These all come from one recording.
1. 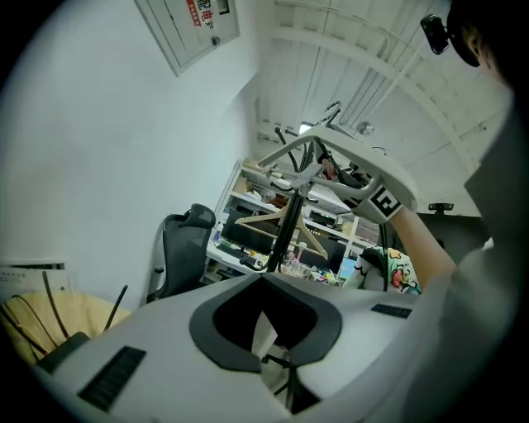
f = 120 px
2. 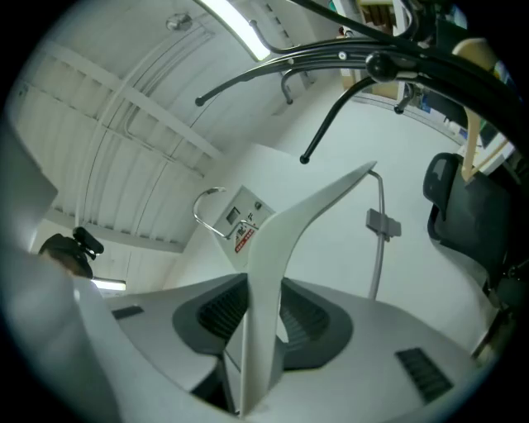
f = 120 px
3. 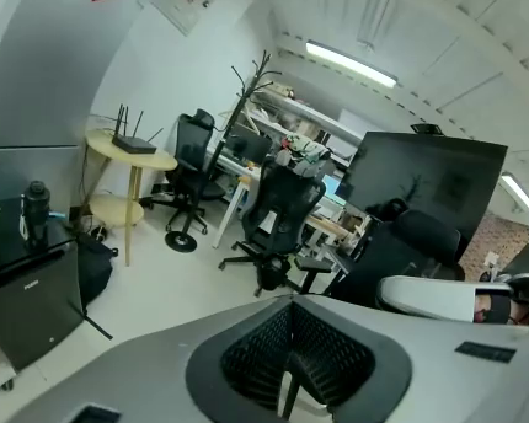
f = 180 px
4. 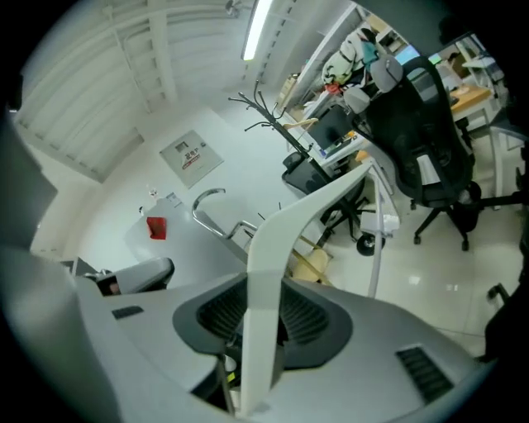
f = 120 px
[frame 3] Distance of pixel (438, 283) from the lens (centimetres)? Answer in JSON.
{"result_cm": 10}
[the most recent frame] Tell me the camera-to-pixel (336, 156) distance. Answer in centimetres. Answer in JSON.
{"result_cm": 128}
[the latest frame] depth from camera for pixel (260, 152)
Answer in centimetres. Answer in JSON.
{"result_cm": 145}
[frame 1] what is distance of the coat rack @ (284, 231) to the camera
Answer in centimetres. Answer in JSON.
{"result_cm": 45}
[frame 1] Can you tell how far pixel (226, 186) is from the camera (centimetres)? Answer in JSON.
{"result_cm": 178}
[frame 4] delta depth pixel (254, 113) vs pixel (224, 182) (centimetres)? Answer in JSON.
{"result_cm": 54}
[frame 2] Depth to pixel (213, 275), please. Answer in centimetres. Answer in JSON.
{"result_cm": 109}
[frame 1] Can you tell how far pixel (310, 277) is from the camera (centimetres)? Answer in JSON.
{"result_cm": 119}
